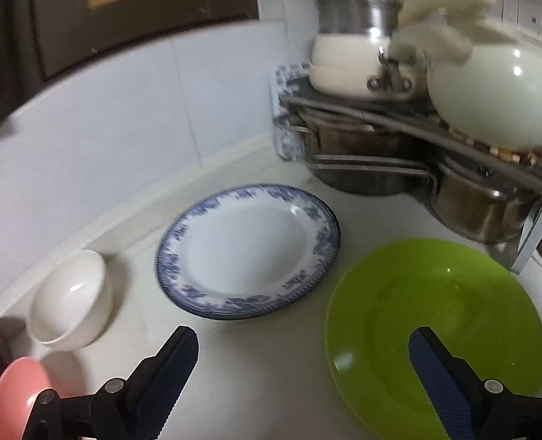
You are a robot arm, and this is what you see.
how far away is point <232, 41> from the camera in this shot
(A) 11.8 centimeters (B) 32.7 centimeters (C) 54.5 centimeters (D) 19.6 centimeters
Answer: (B) 32.7 centimeters
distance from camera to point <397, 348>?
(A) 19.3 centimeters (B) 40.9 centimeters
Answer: (A) 19.3 centimeters
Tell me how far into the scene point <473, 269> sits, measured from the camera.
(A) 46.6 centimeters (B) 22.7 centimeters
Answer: (B) 22.7 centimeters
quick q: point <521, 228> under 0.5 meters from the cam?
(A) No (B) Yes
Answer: (B) Yes
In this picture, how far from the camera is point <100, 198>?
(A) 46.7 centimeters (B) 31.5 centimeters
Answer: (B) 31.5 centimeters
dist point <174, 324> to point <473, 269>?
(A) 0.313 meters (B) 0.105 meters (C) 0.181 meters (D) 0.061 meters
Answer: (A) 0.313 meters
